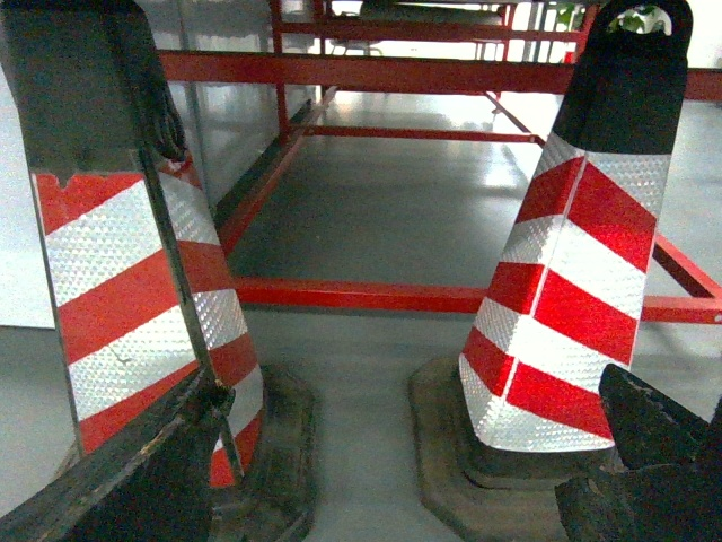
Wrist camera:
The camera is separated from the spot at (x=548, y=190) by 520 millimetres.
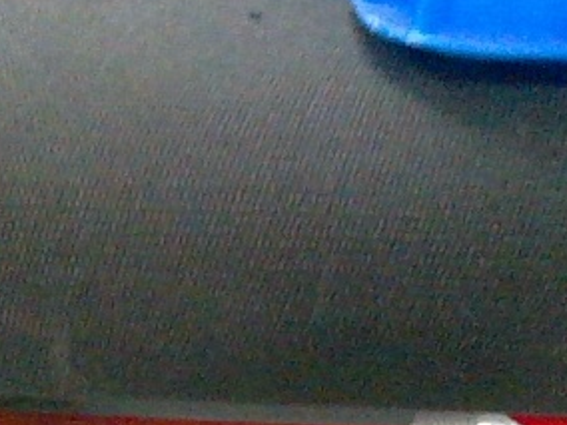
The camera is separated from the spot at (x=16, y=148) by 175 millimetres.
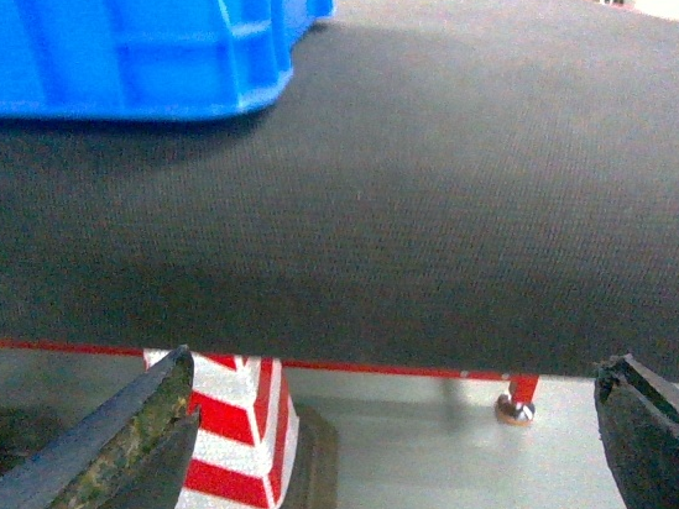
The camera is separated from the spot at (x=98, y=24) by 160 millimetres.
